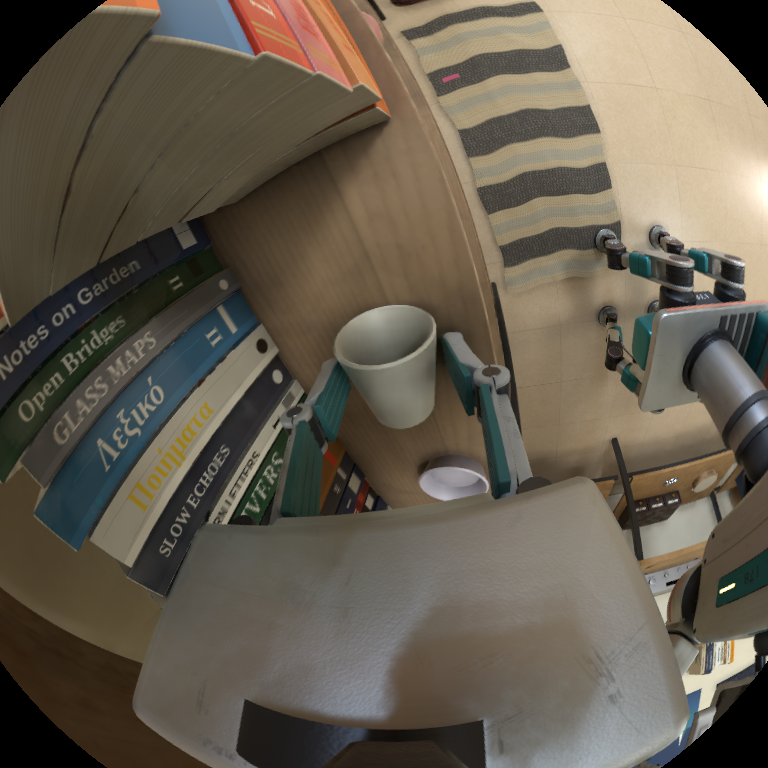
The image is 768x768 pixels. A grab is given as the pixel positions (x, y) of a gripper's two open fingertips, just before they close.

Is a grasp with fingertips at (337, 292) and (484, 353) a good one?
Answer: No

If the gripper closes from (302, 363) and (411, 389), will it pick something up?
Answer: No

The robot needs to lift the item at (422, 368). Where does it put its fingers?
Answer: [[337, 372], [460, 366]]

